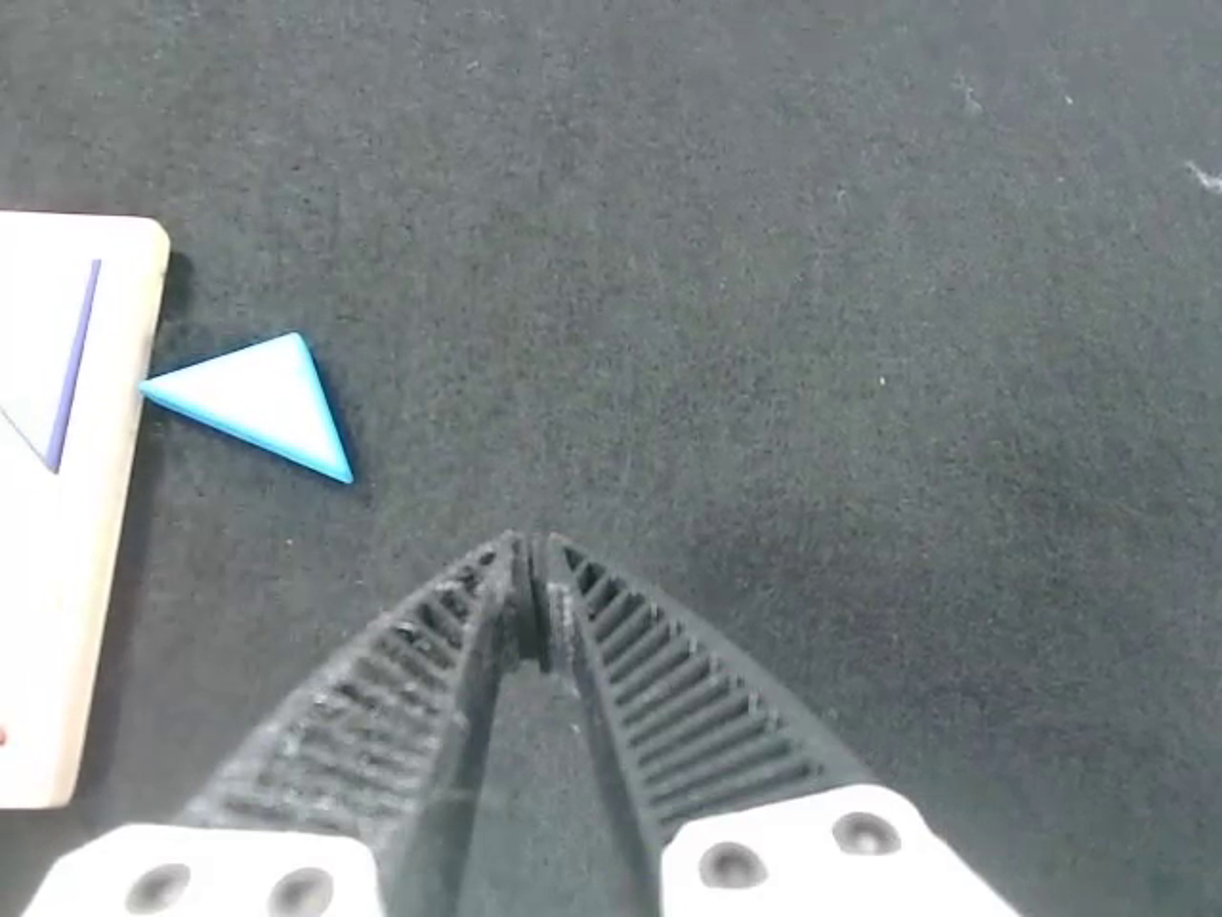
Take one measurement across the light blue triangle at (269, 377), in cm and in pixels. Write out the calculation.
Physical span ~ 2.4 cm
Edge pixels: (243, 439), (287, 335)
Apparent span = sqrt((287 - 243)**2 + (439 - 335)**2) = 113 px
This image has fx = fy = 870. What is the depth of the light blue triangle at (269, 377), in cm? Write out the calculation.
Distance from the camera = focal length * physical span / apparent span = 870 * 2.4 / 113 = 18.5 cm
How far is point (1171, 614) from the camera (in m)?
0.185
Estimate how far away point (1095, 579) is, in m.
0.186
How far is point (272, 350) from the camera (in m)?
0.183
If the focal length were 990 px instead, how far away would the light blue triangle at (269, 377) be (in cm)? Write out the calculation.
Distance from the camera = focal length * physical span / apparent span = 990 * 2.4 / 113 = 21.0 cm
